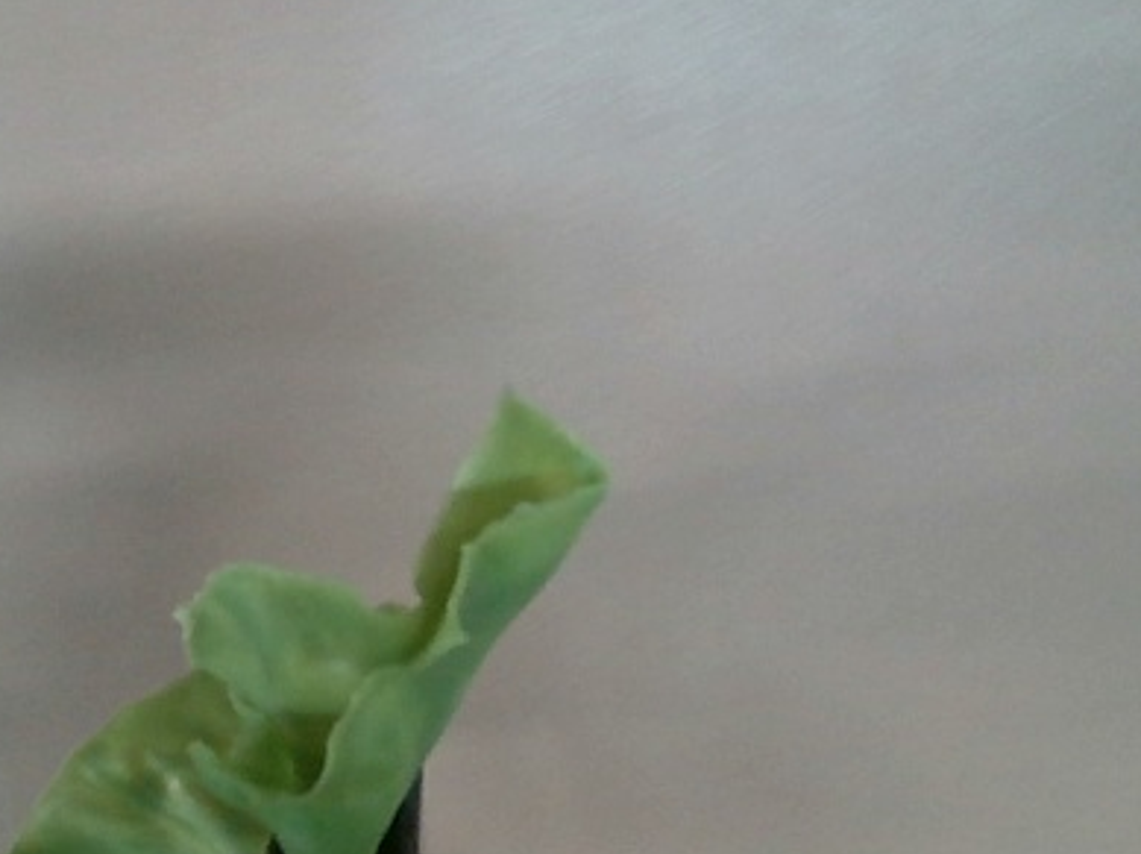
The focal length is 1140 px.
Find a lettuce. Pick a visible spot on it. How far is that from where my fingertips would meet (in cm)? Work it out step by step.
Where the fingertips would meet: pixel (358, 802), depth ≈ 16.4 cm
Lettuce: pixel (318, 694), depth ≈ 14.0 cm
Ahead = object depth − fingertip depth = 14.0 − 16.4 = -2.4 cm
Right of the fingertips ≈ -0.3 cm
Down from the fingertips ≈ -2.2 cm
Total distance = √(ahead² + right² + down²) = √((-2.4)² + (-0.3)² + (-2.2)²) = 3.3 cm
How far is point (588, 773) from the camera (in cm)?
25.3
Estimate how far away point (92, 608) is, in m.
0.246
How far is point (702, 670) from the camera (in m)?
0.248
